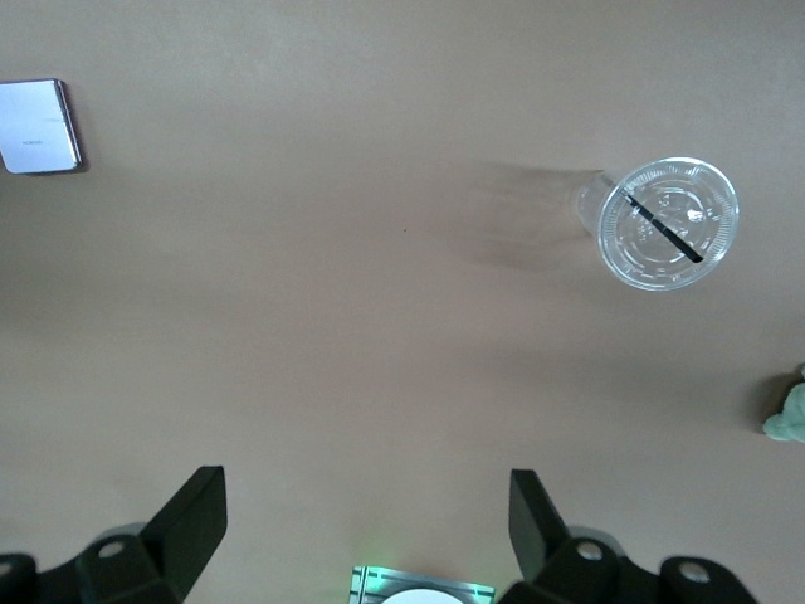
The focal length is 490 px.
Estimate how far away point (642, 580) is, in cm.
10.2
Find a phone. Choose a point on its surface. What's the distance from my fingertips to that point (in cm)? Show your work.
Where the fingertips would meet: pixel (373, 481), depth ≈ 16.4 cm
Phone: pixel (38, 137), depth ≈ 48.6 cm
Forward = object depth - fingertip depth = 48.6 - 16.4 = 32.2 cm
Right of the fingertips ≈ -35.9 cm
Down from the fingertips ≈ -22.7 cm
Distance = sqrt(forward^2 + right^2 + down^2) = sqrt(32.2^2 + (-35.9)^2 + (-22.7)^2) = 53.3 cm
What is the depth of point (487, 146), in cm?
47.6
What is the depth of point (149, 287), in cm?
54.9
